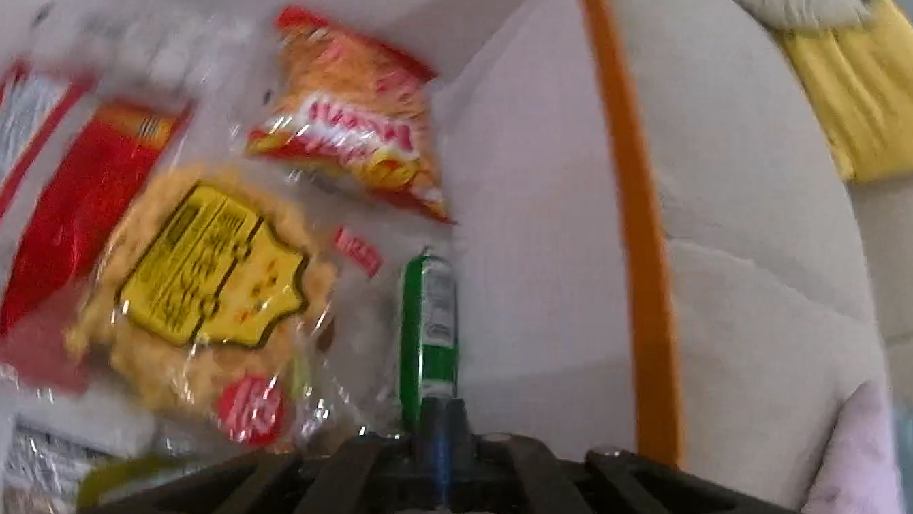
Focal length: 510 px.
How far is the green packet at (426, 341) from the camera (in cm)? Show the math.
Physical size ~ 2.2 cm
Edges: (398, 341), (457, 341)
Apparent size = 457 - 398 = 59 px
Depth = focal length * physical size / apparent size = 510 * 2.2 / 59 = 19.0 cm
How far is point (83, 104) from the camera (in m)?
0.143
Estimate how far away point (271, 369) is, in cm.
13.7
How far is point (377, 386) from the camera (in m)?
0.170
